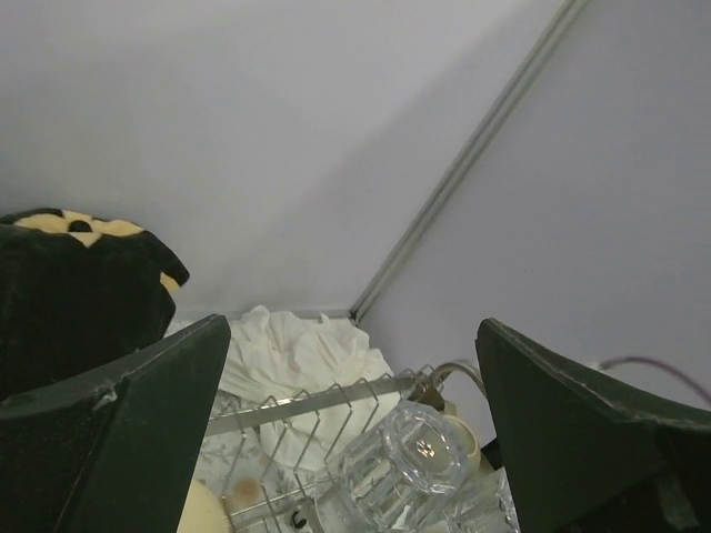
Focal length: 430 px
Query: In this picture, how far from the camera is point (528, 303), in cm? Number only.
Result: 79.2
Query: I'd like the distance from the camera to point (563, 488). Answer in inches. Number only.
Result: 3.4
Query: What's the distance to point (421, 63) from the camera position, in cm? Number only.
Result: 70.1
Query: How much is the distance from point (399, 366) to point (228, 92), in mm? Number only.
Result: 705
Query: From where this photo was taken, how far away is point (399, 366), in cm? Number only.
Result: 103.2
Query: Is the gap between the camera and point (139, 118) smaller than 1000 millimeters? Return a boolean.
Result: true
